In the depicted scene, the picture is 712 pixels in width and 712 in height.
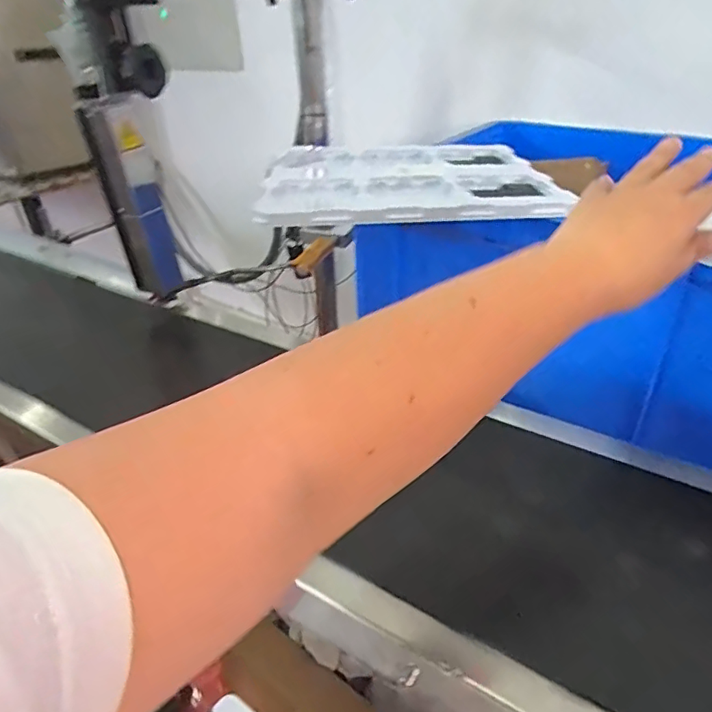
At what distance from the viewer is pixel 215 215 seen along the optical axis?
1.830 meters

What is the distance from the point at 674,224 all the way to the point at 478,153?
457 mm

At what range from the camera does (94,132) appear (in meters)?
0.579

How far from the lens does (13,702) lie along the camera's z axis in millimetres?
125

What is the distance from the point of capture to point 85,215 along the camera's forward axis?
1.388m

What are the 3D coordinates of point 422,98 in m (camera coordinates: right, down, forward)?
(0.131, -0.504, 1.071)

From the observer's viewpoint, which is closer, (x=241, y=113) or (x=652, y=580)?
(x=652, y=580)

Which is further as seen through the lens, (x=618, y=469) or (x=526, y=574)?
(x=618, y=469)

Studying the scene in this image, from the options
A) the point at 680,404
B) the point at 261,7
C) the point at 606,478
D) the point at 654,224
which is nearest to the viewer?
the point at 654,224

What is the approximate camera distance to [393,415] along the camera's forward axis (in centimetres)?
21.2

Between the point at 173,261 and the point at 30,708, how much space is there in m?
0.609

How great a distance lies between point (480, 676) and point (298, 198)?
494 millimetres

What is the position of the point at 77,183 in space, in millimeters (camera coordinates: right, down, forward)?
(-695, -430, 1365)

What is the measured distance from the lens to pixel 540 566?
1.216 feet

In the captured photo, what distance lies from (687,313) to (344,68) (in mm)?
704

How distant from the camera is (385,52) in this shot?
3.160 ft

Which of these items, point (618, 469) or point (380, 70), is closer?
point (618, 469)

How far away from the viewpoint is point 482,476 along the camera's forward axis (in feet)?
1.399

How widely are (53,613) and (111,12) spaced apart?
0.507m

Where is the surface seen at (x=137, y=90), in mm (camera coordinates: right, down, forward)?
(-200, -244, 502)

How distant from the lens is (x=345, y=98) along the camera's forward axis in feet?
3.244

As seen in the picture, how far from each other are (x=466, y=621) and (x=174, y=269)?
0.533 metres

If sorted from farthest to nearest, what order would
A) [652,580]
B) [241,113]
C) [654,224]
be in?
[241,113] > [652,580] > [654,224]
